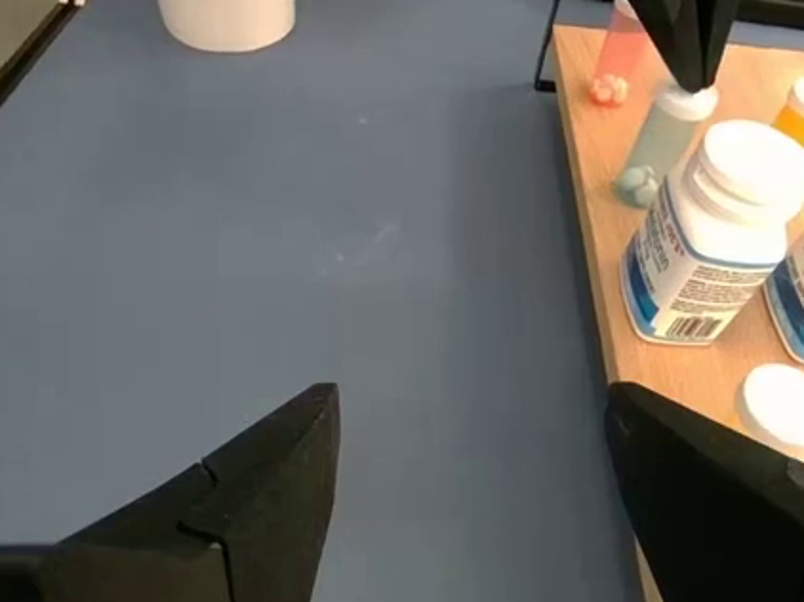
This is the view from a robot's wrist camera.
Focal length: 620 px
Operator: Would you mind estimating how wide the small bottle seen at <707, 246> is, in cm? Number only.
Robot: 4.8
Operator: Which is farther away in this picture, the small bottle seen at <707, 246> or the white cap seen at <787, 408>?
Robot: small bottle
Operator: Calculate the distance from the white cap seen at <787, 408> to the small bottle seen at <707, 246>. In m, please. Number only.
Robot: 0.064
